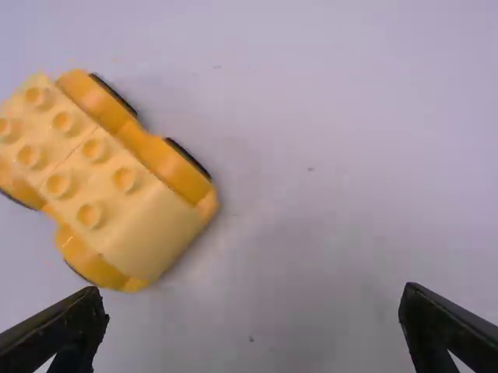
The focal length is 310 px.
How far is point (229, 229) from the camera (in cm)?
13.6
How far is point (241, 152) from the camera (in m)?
0.143
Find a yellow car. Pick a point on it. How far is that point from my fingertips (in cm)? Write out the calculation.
Where the fingertips would meet: at (252, 301), depth ≈ 9.5 cm
Yellow car: at (102, 179), depth ≈ 10.3 cm
Ahead = object depth − fingertip depth = 10.3 − 9.5 = 0.8 cm
Right of the fingertips ≈ -5.1 cm
Down from the fingertips ≈ -3.9 cm
Total distance = √(ahead² + right² + down²) = √(0.8² + (-5.1)² + (-3.9)²) = 6.5 cm
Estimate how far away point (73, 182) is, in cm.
10.3
